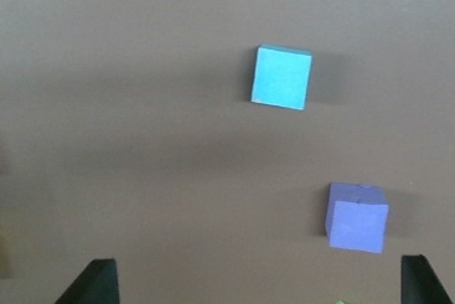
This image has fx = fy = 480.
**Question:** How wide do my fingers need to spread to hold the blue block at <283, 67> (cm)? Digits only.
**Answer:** 5.8

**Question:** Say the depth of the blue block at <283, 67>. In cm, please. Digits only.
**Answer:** 52.1

